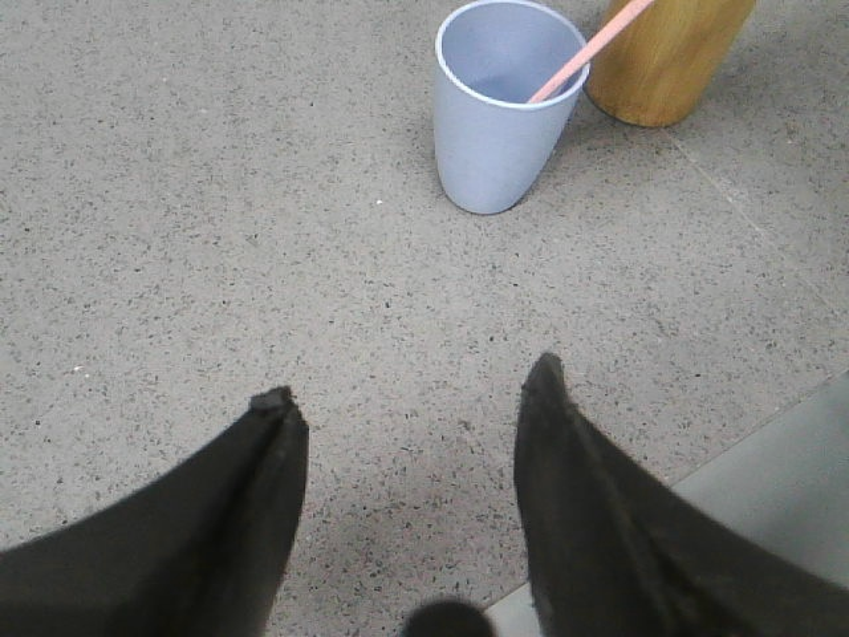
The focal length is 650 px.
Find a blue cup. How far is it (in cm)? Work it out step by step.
Position in the image: (499, 47)
Edge pixels: (434, 106), (573, 106)
Size in pixels = 573 − 434 = 139 px
Physical size ≈ 7.1 cm
Distance = focal length × physical size / size in pixels = 650 × 7.1 / 139 = 33.2 cm
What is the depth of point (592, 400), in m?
0.351
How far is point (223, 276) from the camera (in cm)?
37.4
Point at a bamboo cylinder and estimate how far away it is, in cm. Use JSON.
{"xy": [650, 76], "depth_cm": 41.9}
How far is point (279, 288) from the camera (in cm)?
37.2
